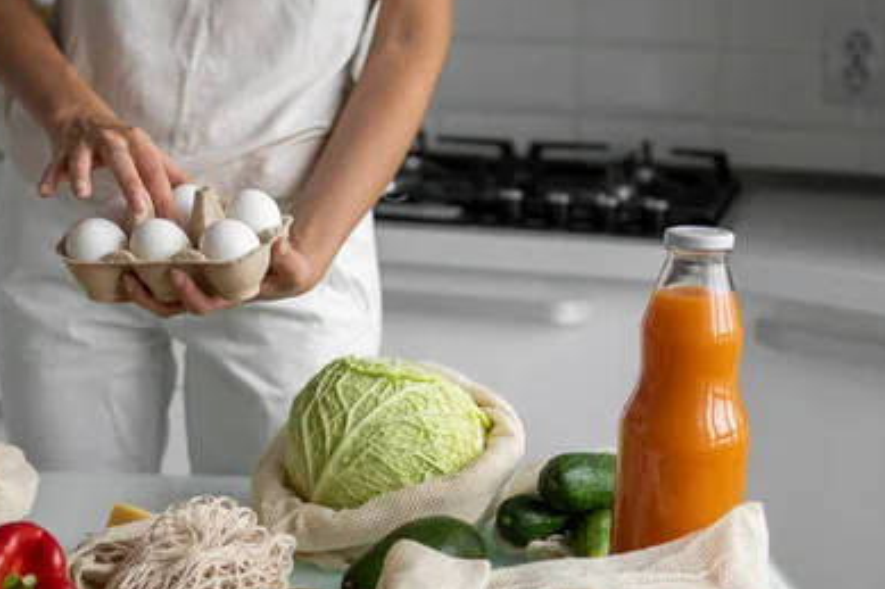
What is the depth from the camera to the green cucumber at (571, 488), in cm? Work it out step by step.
Edge pixels: (536, 483), (615, 483)
Actual size parallel to the image plane ≈ 6.0 cm
Apparent size = 615 − 536 = 79 px
Focal length ≈ 1870 px
Depth = focal length × actual size ÷ apparent size = 1870 × 6.0 ÷ 79 = 142.0 cm
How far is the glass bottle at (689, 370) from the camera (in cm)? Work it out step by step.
Edge pixels: (697, 226), (677, 540)
Actual size parallel to the image plane ≈ 22.0 cm
Apparent size = √((697 − 677)² + (540 − 226)²) = 315 px
Depth = focal length × actual size ÷ apparent size = 1870 × 22.0 ÷ 315 = 130.6 cm
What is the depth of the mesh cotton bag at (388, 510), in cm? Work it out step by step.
Edge pixels: (268, 528), (514, 410)
Actual size parallel to the image plane ≈ 21.1 cm
Apparent size = √((514 − 268)² + (528 − 410)²) = 273 px
Depth = focal length × actual size ÷ apparent size = 1870 × 21.1 ÷ 273 = 144.5 cm
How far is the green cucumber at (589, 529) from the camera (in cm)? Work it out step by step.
Edge pixels: (595, 509), (595, 557)
Actual size parallel to the image plane ≈ 3.7 cm
Apparent size = 557 − 509 = 48 px
Depth = focal length × actual size ÷ apparent size = 1870 × 3.7 ÷ 48 = 144.1 cm
